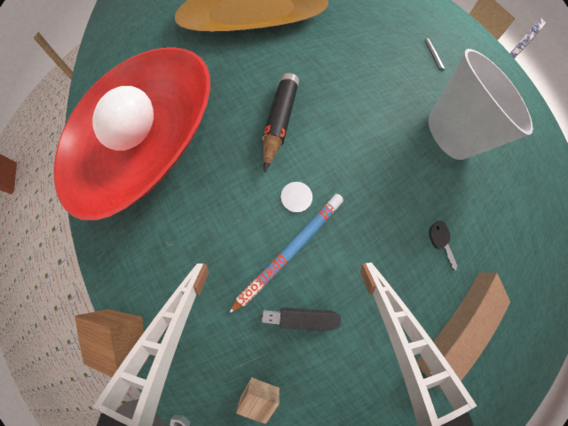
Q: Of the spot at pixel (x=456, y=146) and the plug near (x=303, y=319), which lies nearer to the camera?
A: Closer: the plug near (x=303, y=319)
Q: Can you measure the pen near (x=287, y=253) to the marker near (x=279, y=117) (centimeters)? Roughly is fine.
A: ~10cm
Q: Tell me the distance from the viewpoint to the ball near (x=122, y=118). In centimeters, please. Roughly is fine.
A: 12cm.
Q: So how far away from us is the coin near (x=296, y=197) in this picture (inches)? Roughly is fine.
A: It's about 6in away.
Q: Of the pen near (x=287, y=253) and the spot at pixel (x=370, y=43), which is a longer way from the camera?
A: The farther one is the spot at pixel (x=370, y=43).
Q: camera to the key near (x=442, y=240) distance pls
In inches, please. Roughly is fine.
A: About 6in.
